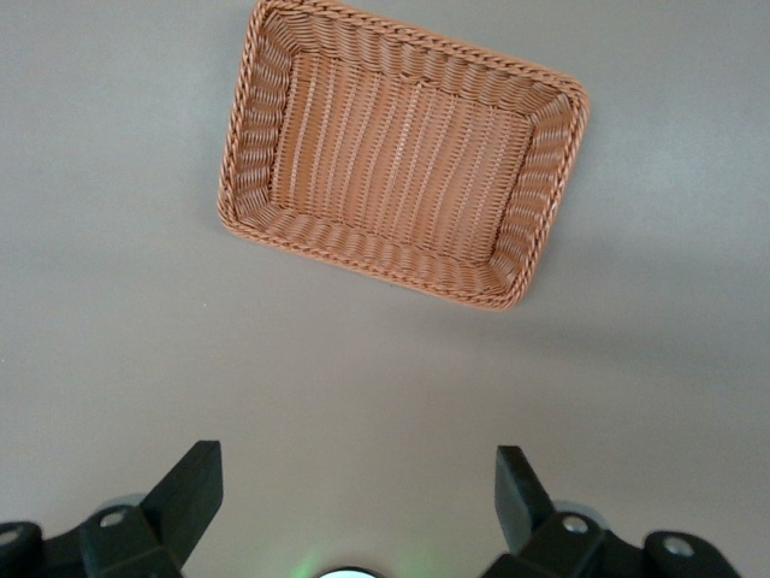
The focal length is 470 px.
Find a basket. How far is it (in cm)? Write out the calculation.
Location: (400, 153)
Edges: (235, 102), (558, 201)
Apparent span = √((558 − 235)² + (201 − 102)²) = 338 px
Real span ≈ 34.3 cm
Distance = focal length × real span / apparent span = 470 × 34.3 / 338 = 47.7 cm
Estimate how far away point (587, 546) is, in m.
0.10
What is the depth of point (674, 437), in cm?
60.6
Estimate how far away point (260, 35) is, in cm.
45.6
